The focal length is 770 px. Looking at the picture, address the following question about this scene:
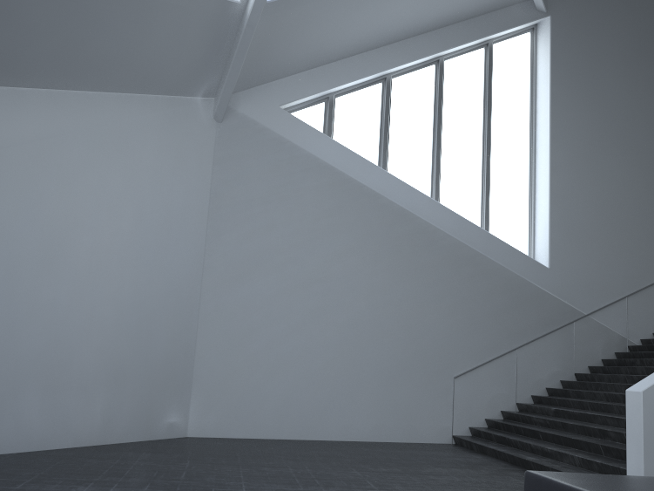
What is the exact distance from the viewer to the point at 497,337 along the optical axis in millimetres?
15981

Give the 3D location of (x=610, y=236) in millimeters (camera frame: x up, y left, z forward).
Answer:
(202, -6440, 17542)

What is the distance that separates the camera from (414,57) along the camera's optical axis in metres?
16.0

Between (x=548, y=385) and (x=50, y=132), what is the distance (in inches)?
442

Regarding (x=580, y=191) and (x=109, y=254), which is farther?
(x=580, y=191)

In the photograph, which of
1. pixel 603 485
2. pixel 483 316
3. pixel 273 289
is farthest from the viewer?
pixel 483 316

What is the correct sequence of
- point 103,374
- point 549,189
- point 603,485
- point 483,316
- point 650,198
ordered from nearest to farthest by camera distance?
point 603,485
point 103,374
point 483,316
point 549,189
point 650,198

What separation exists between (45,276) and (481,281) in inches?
354

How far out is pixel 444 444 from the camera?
15.0 meters

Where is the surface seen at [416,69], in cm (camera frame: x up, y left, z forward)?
(382, -195, 1664)

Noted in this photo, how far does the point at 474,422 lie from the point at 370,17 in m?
8.20

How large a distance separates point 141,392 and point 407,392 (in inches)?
209

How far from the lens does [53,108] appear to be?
1046 cm

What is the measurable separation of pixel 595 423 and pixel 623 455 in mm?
2434

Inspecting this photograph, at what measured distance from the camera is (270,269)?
1415 centimetres

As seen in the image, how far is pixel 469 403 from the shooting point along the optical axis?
611 inches

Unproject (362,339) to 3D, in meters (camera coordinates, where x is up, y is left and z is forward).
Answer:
(-1.78, -0.68, 14.74)

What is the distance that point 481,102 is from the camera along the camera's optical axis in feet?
56.7

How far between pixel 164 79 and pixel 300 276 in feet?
14.4

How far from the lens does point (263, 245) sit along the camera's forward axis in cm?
1416

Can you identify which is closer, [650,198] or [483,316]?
[483,316]

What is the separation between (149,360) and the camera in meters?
12.3

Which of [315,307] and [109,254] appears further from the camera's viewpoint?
[315,307]
